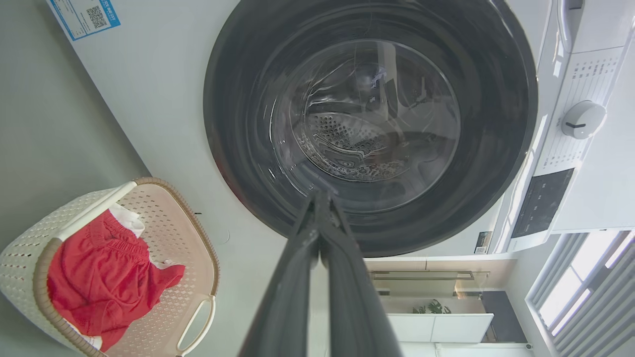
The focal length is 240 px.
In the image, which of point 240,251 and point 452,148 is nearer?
point 452,148

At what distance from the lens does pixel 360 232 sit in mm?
479

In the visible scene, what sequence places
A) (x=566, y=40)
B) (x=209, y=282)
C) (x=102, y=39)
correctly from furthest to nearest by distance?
(x=209, y=282), (x=102, y=39), (x=566, y=40)

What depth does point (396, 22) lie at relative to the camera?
280 millimetres

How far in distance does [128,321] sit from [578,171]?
0.832 metres

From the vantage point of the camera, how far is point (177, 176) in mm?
474

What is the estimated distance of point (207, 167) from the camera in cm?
44.9

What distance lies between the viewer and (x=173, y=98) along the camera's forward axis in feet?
1.261

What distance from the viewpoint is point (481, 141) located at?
1.098ft

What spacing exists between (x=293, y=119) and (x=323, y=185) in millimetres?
140

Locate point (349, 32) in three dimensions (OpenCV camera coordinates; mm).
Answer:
(39, -195, 300)

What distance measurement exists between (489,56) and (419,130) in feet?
0.421

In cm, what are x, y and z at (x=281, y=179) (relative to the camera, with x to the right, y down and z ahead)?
(-6.7, -1.8, 44.3)

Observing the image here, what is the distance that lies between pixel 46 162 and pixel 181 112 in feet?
0.738

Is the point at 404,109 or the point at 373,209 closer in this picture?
the point at 404,109

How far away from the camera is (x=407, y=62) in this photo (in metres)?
0.319

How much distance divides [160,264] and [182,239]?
0.309 ft

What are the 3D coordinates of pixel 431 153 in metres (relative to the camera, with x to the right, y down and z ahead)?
(0.182, -0.057, 0.389)

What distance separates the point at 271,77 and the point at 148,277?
17.01 inches

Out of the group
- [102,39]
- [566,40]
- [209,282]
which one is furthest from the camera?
[209,282]

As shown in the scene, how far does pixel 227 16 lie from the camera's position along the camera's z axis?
31.0 cm

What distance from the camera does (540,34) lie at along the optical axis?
0.922ft

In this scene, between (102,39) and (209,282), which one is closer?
(102,39)
